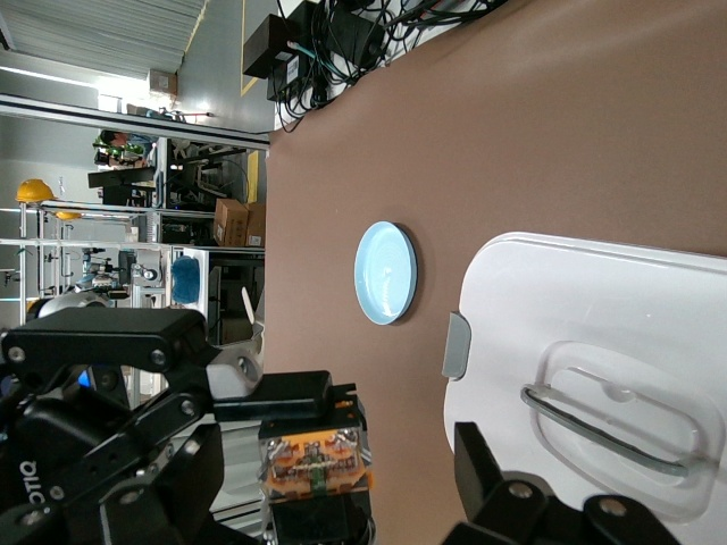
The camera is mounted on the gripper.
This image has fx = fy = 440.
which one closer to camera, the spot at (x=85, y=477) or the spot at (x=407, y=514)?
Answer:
It looks like the spot at (x=85, y=477) is nearer.
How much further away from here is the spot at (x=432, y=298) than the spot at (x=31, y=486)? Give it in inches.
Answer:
Around 20.8 inches deeper.
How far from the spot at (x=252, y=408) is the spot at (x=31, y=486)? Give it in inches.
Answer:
Around 3.6 inches, point to point.
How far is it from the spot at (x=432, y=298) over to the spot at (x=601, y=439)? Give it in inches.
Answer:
It's about 16.8 inches.
